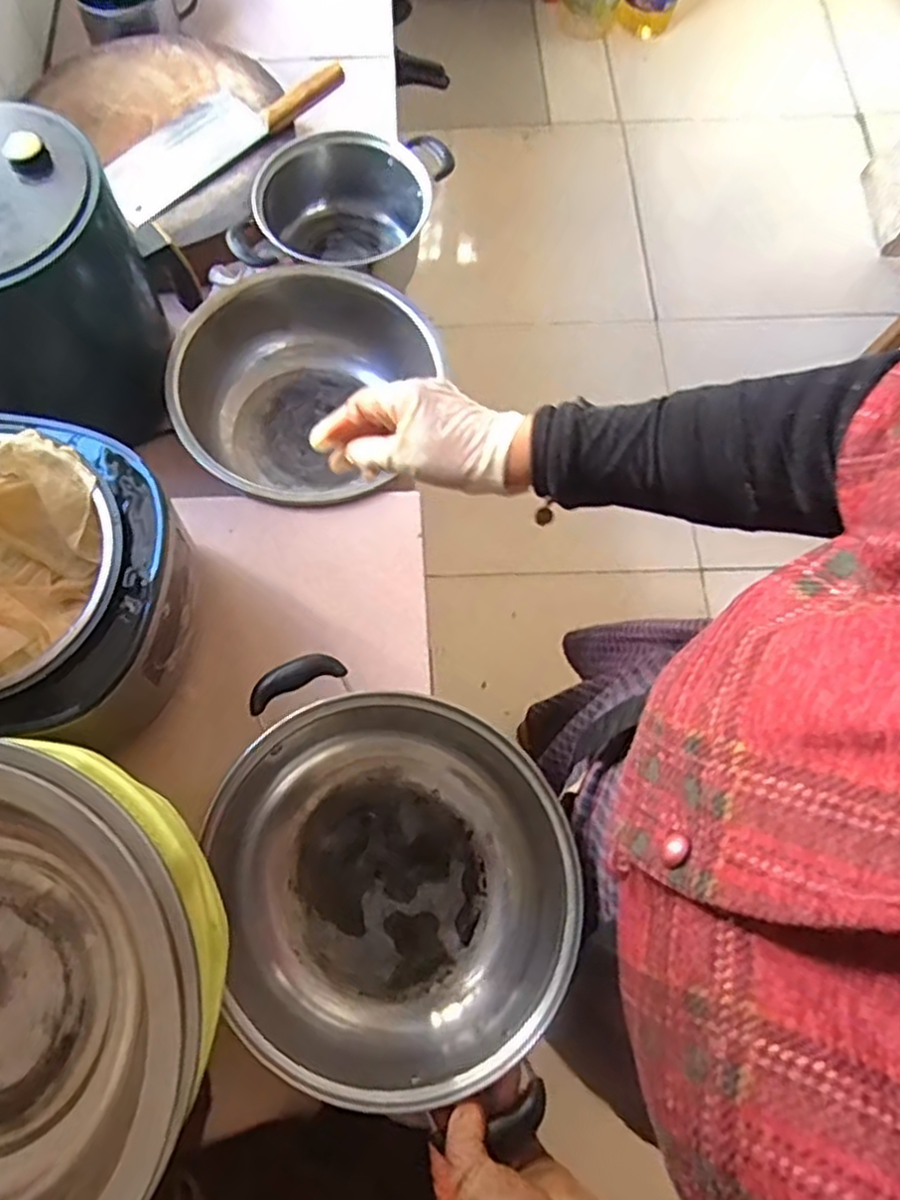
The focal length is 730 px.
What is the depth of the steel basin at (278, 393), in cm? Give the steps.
Endpoints: (164, 374), (444, 374)
True span ~ 30.5 cm
Apparent span = 444 - 164 = 280 px
Depth = focal length * true span / apparent span = 730 * 30.5 / 280 = 79.5 cm
